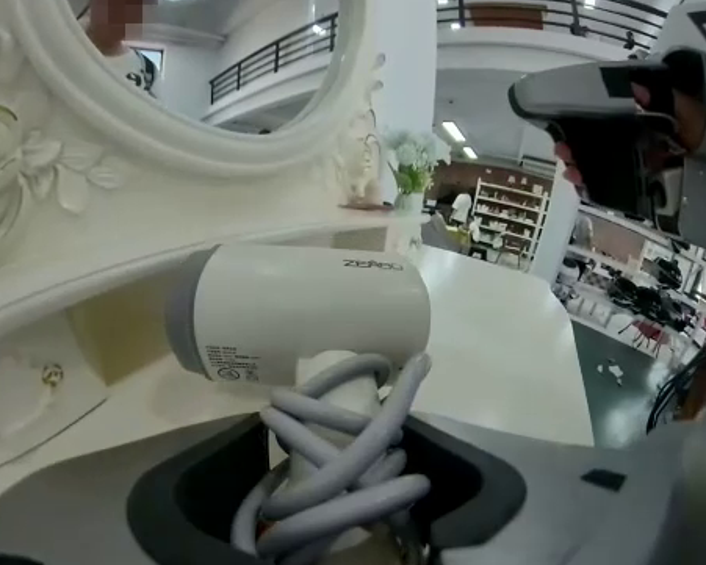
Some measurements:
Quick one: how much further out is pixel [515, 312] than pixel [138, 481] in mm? around 313 millimeters
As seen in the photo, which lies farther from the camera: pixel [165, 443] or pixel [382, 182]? pixel [382, 182]
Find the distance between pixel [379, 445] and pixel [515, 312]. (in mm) around 378 millimeters
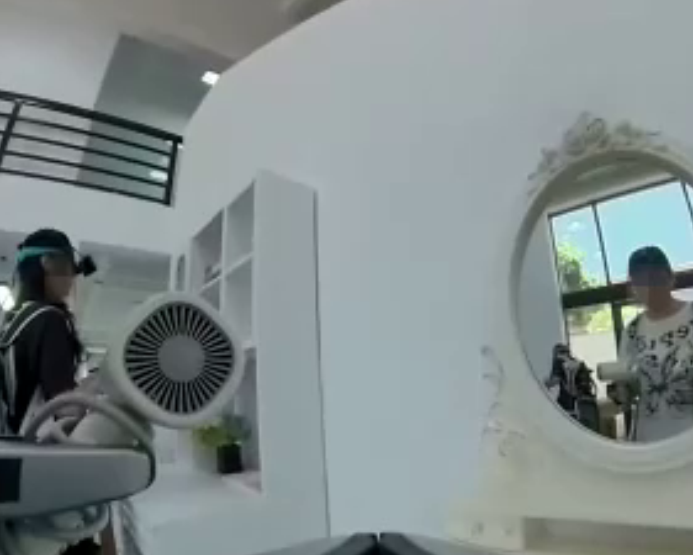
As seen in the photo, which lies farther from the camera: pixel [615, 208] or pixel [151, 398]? pixel [615, 208]
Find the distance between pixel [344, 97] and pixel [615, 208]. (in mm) around 1144 millimeters
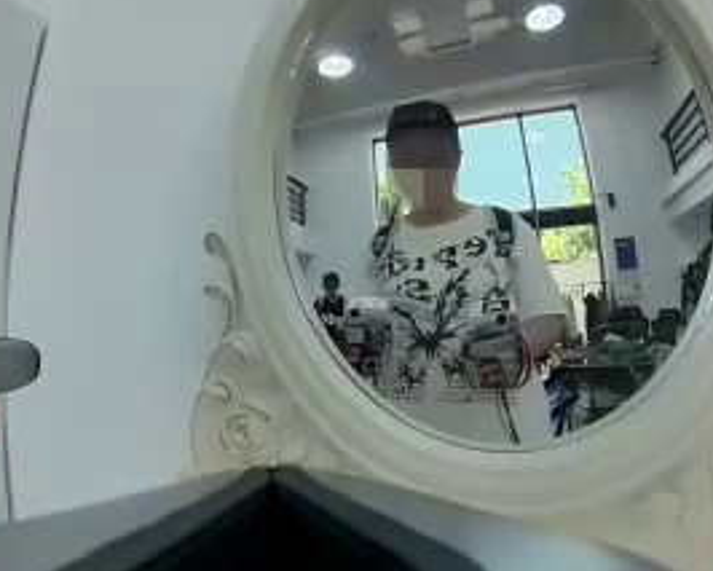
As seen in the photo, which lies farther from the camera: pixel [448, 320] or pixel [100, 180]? pixel [100, 180]
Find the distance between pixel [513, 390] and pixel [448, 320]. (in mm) around 87 millimeters
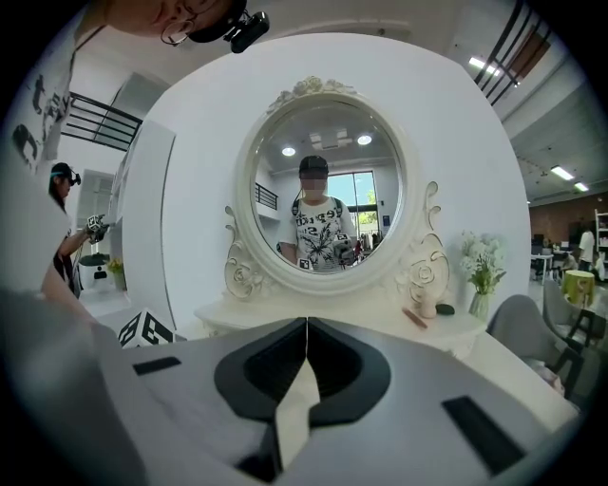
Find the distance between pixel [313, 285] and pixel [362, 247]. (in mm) around 163 millimeters
